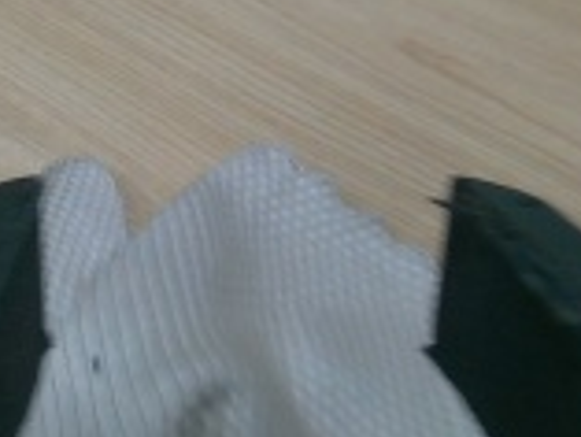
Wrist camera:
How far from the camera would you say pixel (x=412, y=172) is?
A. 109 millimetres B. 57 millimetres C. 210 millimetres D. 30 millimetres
C
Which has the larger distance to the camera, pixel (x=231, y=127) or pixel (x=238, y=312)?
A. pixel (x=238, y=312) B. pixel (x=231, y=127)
B
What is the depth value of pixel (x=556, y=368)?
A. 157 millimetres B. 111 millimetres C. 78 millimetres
C
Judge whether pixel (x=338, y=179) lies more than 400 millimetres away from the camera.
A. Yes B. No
B
